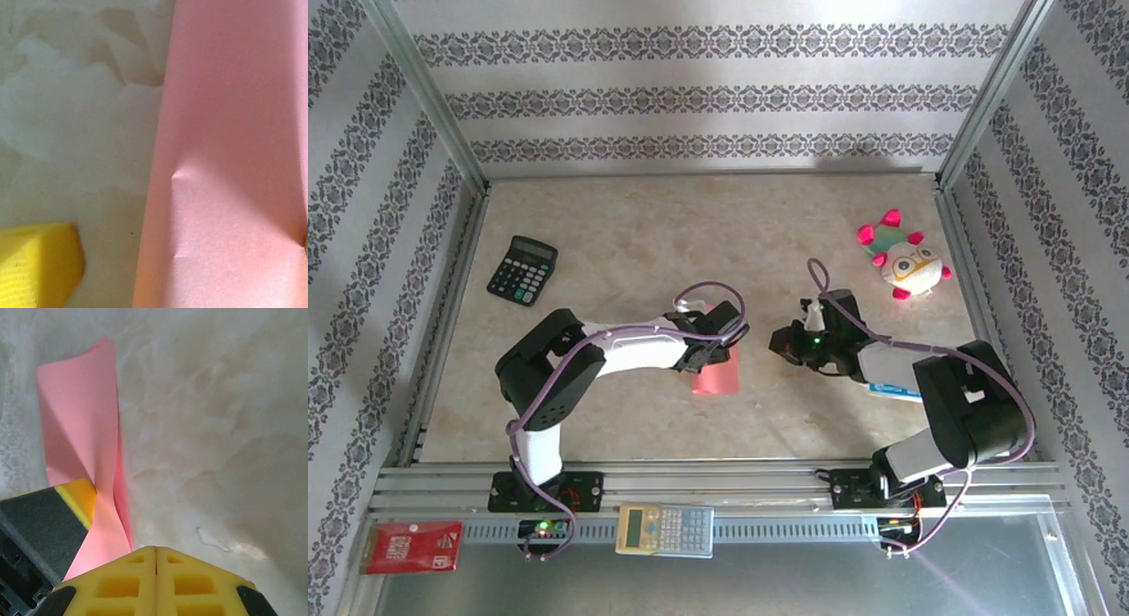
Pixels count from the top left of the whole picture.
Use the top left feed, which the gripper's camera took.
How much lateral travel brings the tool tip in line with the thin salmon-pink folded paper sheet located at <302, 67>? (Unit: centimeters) Right: 3.0 centimeters
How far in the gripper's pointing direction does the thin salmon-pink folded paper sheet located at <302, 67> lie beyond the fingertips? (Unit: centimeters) Around 1.6 centimeters
